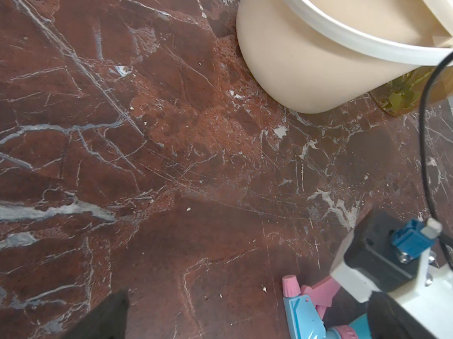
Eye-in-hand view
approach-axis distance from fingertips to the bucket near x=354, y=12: 6 in
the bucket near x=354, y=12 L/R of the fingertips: Right
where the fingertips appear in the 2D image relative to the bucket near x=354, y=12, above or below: Below
